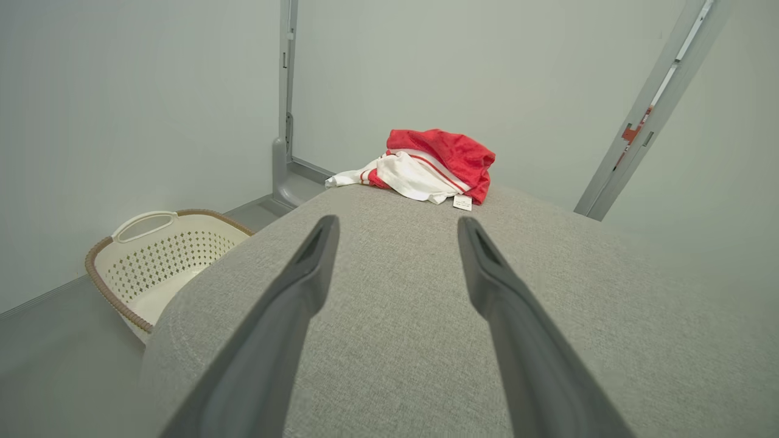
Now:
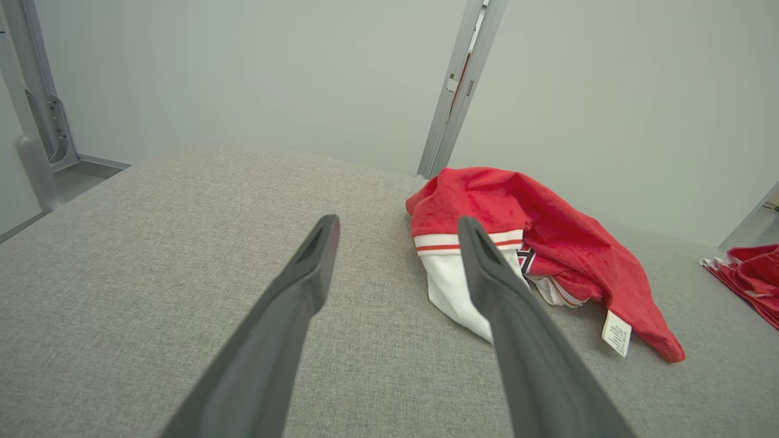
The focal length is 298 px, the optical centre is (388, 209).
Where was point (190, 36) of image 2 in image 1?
[395, 79]
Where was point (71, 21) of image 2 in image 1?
[314, 62]
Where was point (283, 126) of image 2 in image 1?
hidden
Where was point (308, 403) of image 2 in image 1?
hidden
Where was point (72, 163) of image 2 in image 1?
[285, 163]
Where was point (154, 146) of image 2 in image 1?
[345, 158]
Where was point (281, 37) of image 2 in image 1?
[467, 82]
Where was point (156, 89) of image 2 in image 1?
[359, 116]
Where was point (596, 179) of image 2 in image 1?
out of view
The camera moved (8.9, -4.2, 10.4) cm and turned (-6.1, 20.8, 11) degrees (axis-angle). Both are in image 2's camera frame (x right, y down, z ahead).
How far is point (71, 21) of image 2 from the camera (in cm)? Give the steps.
Same point in image 1: (314, 62)
Lens distortion: too large to triangulate
Depth by eye ≈ 63.1 cm
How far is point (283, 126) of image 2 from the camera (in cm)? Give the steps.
Same point in image 1: hidden, so can't triangulate
Depth by eye ≈ 75.3 cm
